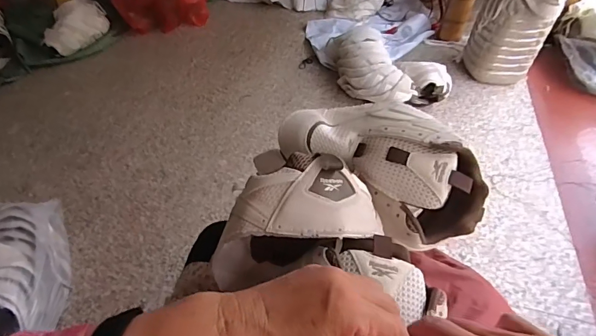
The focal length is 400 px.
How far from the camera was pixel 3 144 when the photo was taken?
1062 millimetres

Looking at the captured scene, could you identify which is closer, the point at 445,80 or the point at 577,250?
the point at 577,250

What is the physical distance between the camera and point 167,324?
247 millimetres

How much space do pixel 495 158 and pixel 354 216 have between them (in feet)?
3.12

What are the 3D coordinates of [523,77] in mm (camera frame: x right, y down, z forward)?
(733, -303, 1421)

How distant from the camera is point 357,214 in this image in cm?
36.1

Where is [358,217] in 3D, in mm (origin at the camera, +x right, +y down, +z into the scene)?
(50, 42, 362)

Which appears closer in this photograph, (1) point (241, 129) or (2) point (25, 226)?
(2) point (25, 226)

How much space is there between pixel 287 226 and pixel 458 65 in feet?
4.42

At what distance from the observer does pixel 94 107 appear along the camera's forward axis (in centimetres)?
126.1

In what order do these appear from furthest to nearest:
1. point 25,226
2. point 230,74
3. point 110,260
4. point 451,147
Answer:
point 230,74 → point 110,260 → point 25,226 → point 451,147

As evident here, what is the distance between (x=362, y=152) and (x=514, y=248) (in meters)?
0.73

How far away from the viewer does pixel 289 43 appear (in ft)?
5.08

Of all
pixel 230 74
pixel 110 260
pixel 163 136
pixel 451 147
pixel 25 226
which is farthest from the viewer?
pixel 230 74

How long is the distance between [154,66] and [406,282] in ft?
4.32

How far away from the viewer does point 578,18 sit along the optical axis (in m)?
1.49

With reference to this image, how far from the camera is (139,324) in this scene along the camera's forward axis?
0.25 meters

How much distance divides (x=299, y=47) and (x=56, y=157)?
36.81 inches

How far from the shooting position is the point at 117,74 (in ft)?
4.51

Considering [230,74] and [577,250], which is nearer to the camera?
[577,250]

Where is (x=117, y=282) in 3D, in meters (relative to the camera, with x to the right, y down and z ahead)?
(-0.414, 0.260, 0.890)

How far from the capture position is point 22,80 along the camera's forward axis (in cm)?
127.6

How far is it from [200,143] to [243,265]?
31.57 inches
